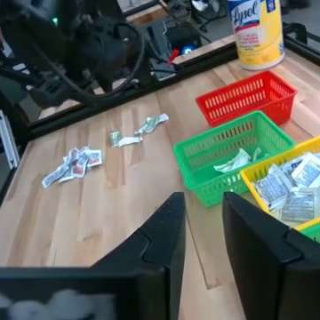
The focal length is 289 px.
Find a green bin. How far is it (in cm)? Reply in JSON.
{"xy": [233, 152], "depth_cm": 48.2}
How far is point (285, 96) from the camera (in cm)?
49.8
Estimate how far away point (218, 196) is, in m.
0.398
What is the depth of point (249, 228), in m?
0.082
